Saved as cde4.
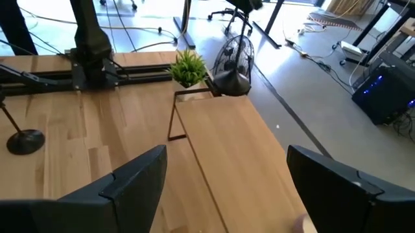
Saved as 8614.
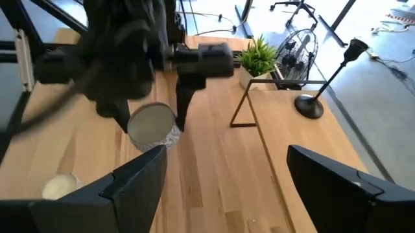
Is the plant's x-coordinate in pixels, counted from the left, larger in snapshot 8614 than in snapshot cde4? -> Yes.
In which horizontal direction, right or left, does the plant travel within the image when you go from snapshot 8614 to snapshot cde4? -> Left.
